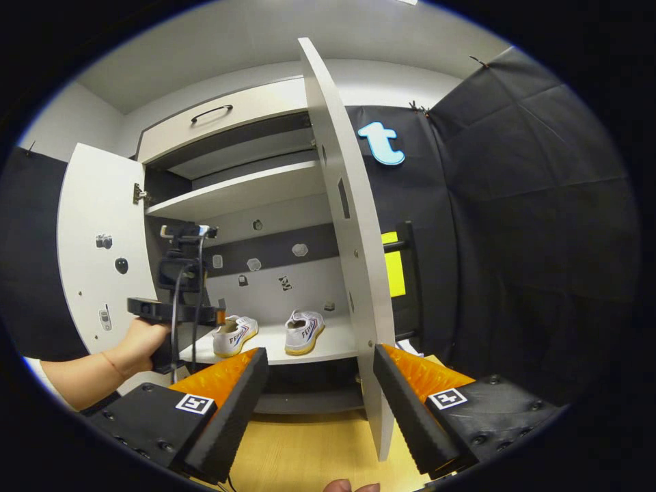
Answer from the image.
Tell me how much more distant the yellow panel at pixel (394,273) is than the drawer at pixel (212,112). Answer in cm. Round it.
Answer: Something like 55 centimeters.
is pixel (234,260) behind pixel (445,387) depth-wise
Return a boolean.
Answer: True
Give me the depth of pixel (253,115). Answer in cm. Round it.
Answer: Around 41 centimeters.
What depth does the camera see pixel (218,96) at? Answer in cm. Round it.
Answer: It's about 42 centimeters away.
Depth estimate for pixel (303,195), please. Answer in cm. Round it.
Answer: The camera is 67 centimeters from pixel (303,195).
